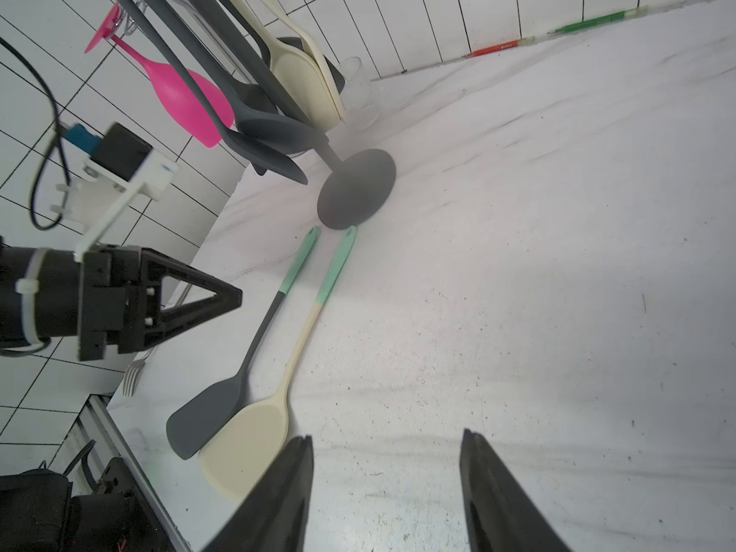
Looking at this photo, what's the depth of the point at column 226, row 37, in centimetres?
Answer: 30.7 cm
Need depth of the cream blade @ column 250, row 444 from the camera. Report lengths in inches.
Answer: 14.6 in
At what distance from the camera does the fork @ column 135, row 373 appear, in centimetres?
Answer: 57.4 cm
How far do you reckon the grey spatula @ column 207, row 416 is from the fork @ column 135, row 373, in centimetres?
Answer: 27.8 cm
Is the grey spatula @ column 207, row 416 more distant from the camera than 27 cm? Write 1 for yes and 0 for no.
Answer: 1
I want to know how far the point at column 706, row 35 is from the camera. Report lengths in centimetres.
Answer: 29.1 cm
